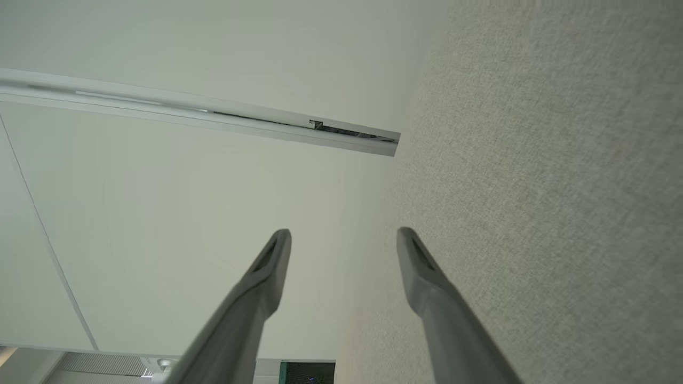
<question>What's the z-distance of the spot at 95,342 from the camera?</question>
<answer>90.4 cm.</answer>
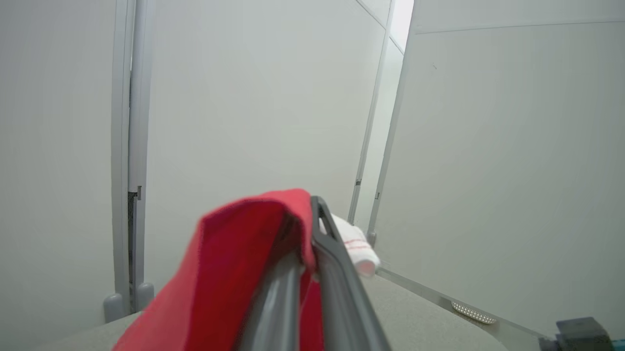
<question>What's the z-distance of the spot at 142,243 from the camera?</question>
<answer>58.2 cm.</answer>
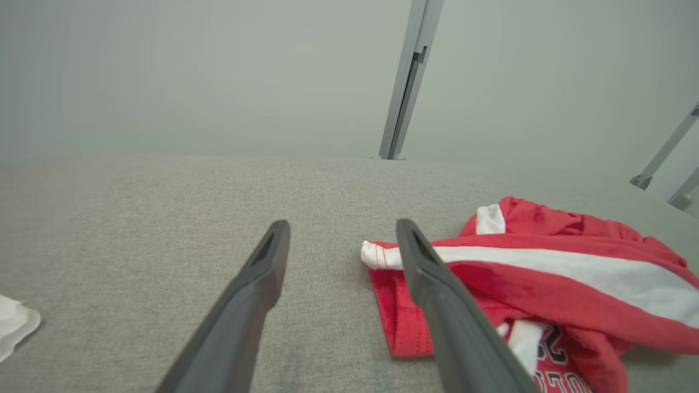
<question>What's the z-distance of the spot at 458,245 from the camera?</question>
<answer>18.3 cm.</answer>
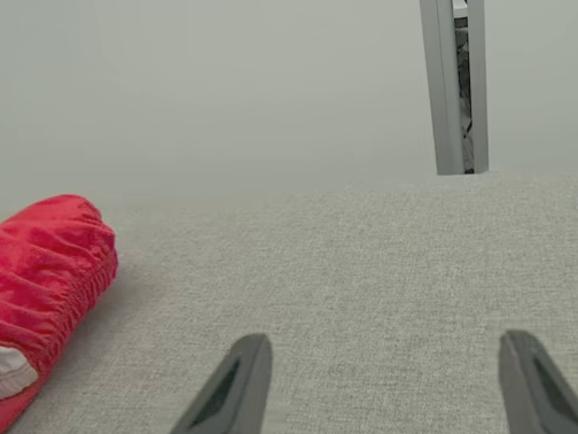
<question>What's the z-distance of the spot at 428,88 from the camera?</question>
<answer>67.2 cm.</answer>
